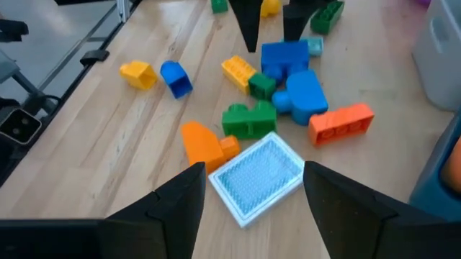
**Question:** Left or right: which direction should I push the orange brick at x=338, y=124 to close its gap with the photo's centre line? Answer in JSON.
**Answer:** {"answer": "left"}

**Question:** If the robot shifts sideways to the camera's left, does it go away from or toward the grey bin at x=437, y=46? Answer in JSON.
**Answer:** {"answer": "away from"}

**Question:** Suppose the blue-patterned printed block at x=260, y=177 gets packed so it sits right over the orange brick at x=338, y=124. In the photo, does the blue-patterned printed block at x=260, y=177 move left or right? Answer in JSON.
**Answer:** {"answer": "right"}

